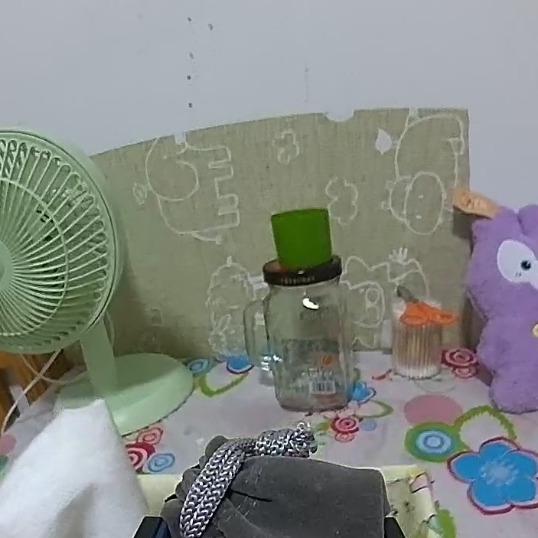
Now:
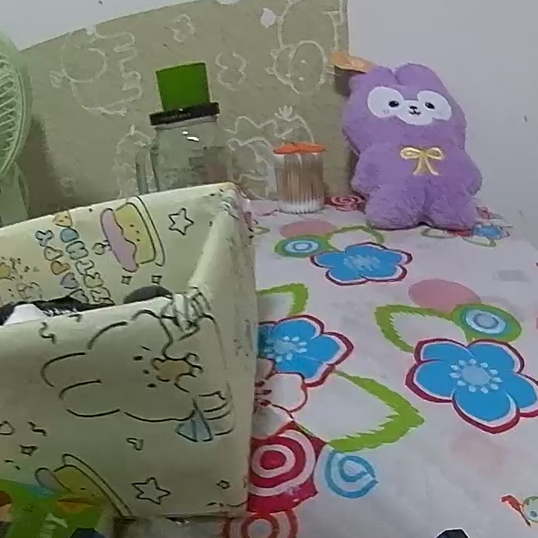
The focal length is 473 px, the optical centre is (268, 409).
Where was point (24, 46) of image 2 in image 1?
[101, 150]
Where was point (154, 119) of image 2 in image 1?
[271, 277]
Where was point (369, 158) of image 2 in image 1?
[499, 331]
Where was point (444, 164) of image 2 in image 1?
out of view
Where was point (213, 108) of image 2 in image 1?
[336, 268]
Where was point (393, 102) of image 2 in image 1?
[525, 263]
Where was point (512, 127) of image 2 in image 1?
out of view
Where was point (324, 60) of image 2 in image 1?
[443, 197]
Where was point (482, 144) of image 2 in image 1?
out of view
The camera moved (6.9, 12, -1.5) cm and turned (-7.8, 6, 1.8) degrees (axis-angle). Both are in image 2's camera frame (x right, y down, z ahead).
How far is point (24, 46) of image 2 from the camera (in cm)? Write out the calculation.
In image 1: (101, 150)
Lens distortion: too large to triangulate
Depth by eye ≈ 42.8 cm
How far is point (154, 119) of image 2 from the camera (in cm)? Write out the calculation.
In image 1: (271, 277)
Lens distortion: too large to triangulate
Depth by eye ≈ 39.4 cm
